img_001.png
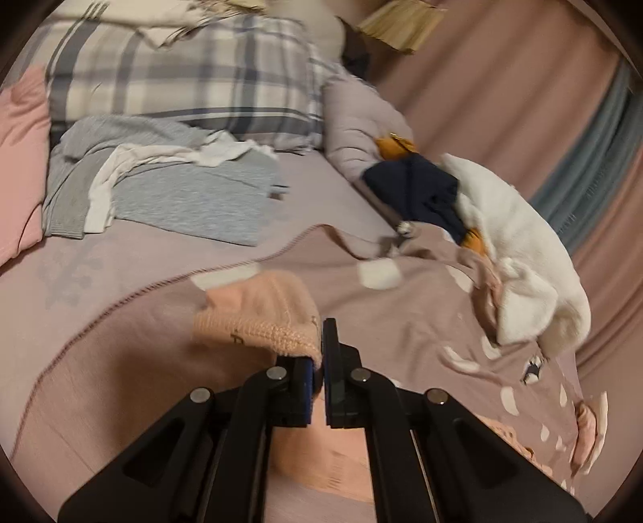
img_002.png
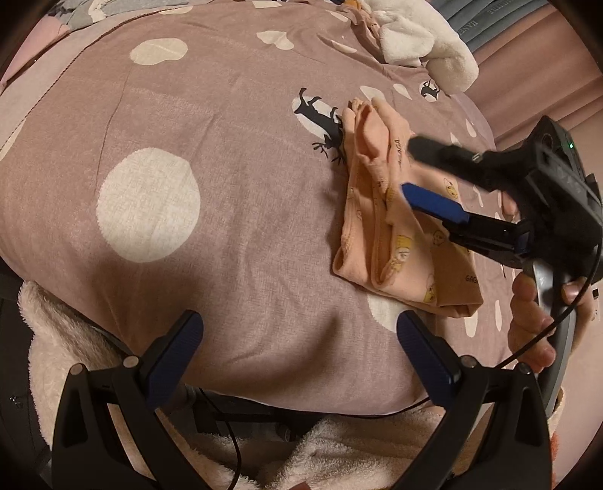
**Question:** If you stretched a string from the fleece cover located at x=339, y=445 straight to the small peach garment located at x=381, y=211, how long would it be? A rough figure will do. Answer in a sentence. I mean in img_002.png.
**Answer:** It comes to 319 mm.

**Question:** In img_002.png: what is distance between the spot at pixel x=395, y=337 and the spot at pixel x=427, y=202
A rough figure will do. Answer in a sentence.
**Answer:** They're about 115 mm apart.

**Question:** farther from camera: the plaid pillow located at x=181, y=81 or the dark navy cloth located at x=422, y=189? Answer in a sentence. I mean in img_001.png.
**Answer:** The dark navy cloth is further.

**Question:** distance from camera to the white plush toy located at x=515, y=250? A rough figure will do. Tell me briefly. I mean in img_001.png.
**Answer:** 408 mm, roughly.

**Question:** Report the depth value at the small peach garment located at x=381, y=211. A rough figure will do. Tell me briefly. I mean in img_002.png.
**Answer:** Roughly 163 mm from the viewpoint.

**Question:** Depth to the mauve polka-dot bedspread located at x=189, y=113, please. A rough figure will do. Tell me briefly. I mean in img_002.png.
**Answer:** Somewhere near 140 mm.

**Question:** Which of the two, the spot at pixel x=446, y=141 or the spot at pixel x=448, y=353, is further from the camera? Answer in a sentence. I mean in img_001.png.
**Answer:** The spot at pixel x=446, y=141 is farther.

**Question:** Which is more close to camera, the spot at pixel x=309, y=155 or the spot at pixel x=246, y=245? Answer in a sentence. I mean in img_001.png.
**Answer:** It's the spot at pixel x=246, y=245.

